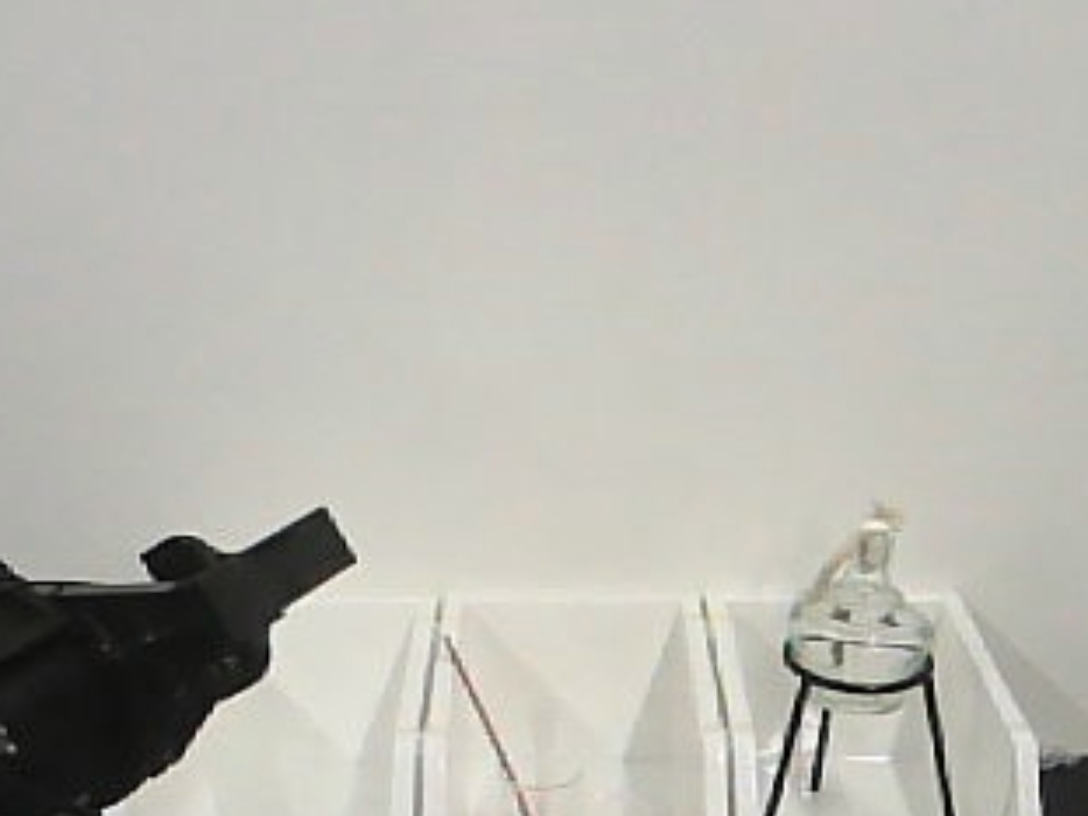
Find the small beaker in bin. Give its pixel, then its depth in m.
(557, 793), 1.020 m
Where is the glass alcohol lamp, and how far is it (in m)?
(862, 646), 0.936 m
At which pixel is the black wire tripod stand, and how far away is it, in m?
(921, 684), 0.997 m
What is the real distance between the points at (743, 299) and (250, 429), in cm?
29.1
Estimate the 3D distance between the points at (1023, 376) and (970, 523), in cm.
9.2
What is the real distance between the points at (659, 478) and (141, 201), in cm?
32.7
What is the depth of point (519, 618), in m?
1.03
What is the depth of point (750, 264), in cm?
95.7
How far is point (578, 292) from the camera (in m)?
0.96
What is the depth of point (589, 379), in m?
0.99
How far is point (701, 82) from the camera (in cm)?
91.9
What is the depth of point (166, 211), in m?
0.94
